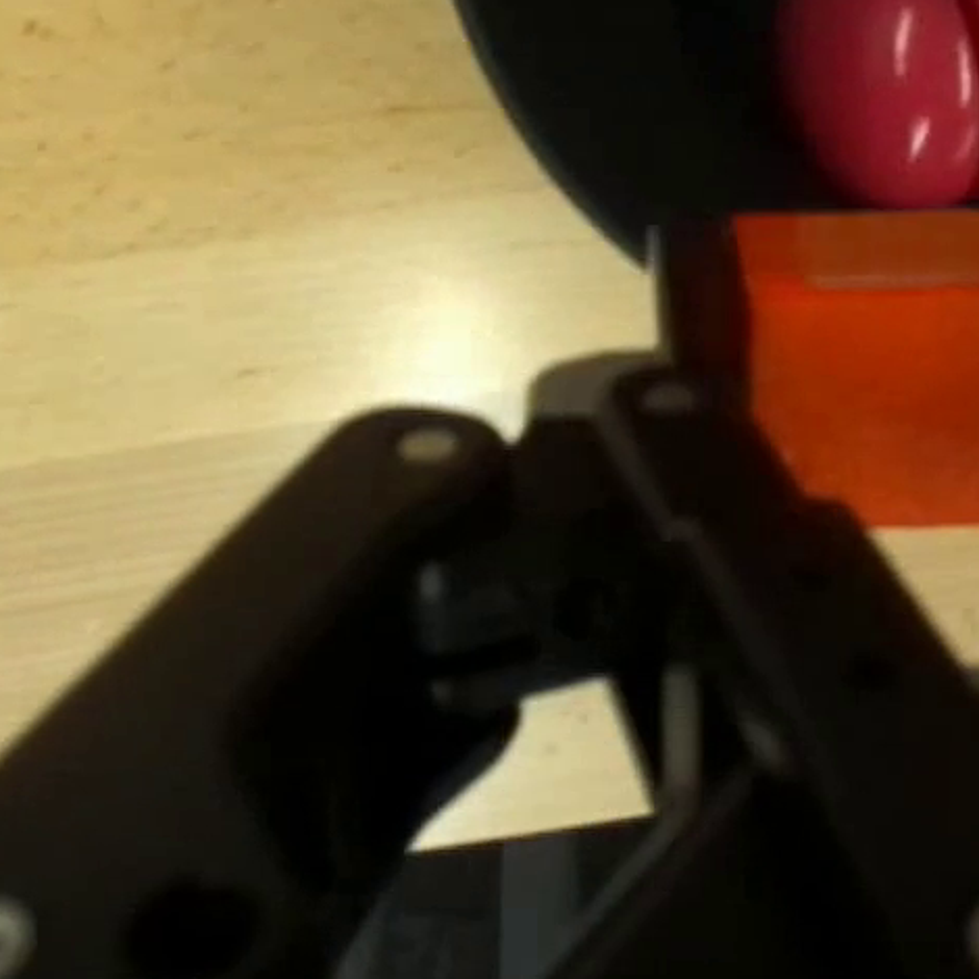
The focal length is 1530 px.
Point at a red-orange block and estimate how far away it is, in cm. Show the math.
Pixel: (940, 417)
Opposite edges: (929, 213), (935, 524)
Size in the image = √((935 - 929)² + (524 - 213)²) = 311 px
Actual size ≈ 3.2 cm
Distance from the camera = focal length · actual size / size in the image = 1530 · 3.2 / 311 = 15.7 cm
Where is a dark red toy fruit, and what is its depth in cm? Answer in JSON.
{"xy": [898, 63], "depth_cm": 22.8}
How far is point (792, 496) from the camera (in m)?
0.103
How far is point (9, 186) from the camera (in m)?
0.279
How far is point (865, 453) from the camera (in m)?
0.152
